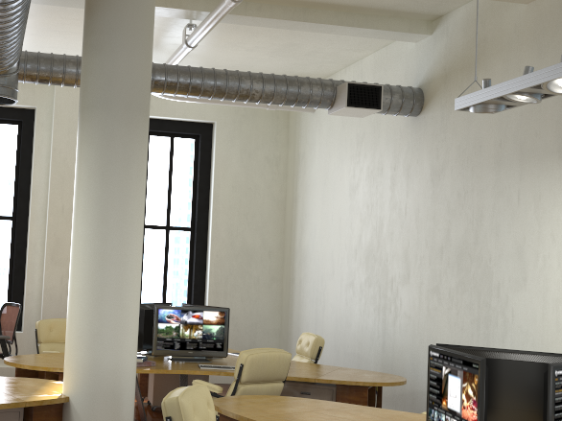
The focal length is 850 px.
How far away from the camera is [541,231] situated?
7.56 metres

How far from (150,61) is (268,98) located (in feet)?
9.86

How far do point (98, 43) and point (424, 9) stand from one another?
4.24 m

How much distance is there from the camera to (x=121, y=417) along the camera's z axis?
5.79 meters

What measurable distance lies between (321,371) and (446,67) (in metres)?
3.35

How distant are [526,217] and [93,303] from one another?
3.93 meters

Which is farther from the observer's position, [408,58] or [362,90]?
[408,58]

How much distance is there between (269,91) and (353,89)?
0.87 meters

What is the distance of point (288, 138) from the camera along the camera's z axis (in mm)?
13407

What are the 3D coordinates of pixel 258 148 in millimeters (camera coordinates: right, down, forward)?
(-360, -959, 13233)

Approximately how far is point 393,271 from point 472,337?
5.54ft

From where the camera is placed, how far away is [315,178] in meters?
12.3

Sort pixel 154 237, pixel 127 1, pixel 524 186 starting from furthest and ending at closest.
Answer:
pixel 154 237 > pixel 524 186 > pixel 127 1

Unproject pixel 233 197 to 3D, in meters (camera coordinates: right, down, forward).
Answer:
(-0.73, -0.21, 13.06)

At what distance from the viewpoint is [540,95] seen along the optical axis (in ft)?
18.9

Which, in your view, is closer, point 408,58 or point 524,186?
point 524,186

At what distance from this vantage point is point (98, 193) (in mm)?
5812

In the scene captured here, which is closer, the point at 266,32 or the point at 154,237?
the point at 266,32

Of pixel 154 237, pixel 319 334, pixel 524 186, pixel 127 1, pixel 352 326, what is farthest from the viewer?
pixel 154 237

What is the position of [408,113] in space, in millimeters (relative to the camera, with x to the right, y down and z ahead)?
(1333, -1043, 9562)

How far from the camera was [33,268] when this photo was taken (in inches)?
471

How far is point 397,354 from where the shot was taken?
31.9 feet

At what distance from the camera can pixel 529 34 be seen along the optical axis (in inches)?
310
